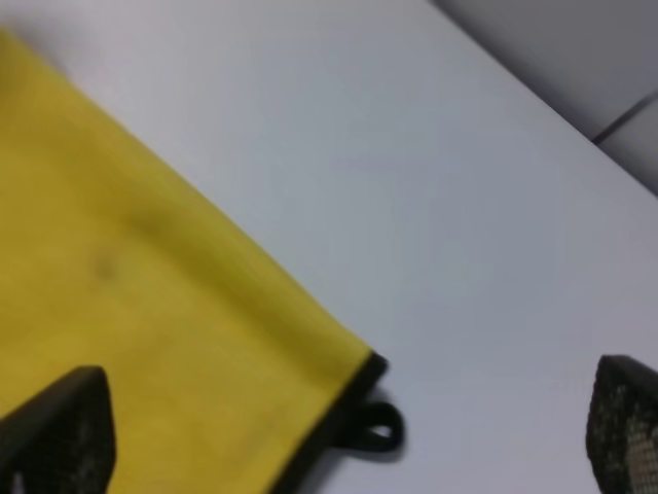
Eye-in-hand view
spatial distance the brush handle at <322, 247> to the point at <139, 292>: not in this picture
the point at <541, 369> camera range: 0.298m
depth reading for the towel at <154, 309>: 0.250m
